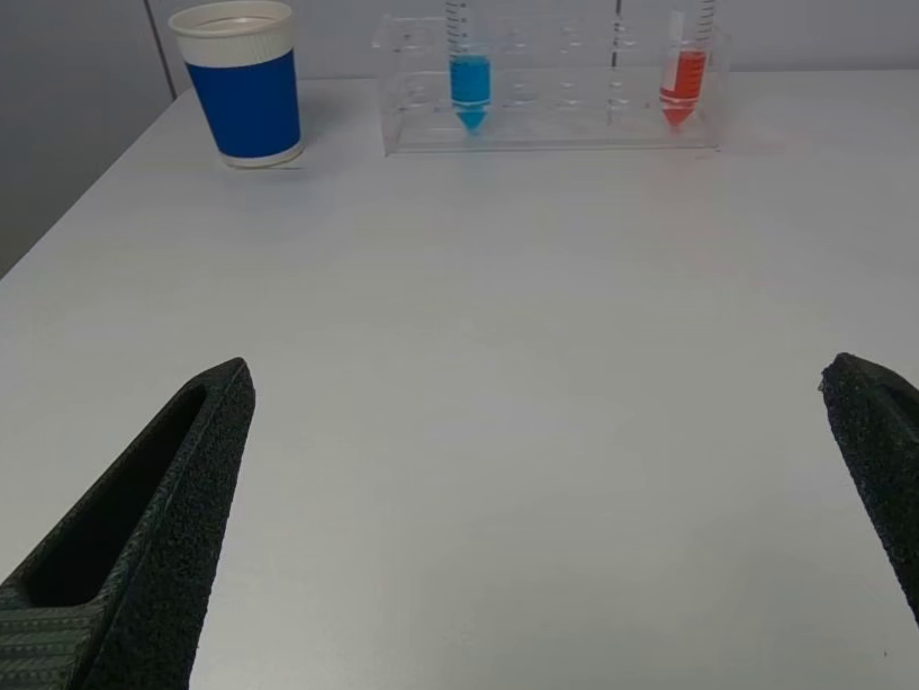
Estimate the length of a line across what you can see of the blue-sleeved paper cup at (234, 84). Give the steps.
Actual size ~ 6.4 cm
Edge pixels: (194, 87), (295, 80)
Size in pixels = sqrt((295 - 194)**2 + (87 - 80)**2) = 101 px
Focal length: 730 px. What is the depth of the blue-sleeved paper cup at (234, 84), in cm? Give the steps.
Distance = focal length * actual size / size in pixels = 730 * 6.4 / 101 = 46.3 cm
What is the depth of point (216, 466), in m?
0.102
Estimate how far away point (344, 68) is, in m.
0.663
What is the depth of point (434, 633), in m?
0.233
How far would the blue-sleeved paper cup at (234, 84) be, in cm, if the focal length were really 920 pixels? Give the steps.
Distance = focal length * actual size / size in pixels = 920 * 6.4 / 101 = 58.3 cm
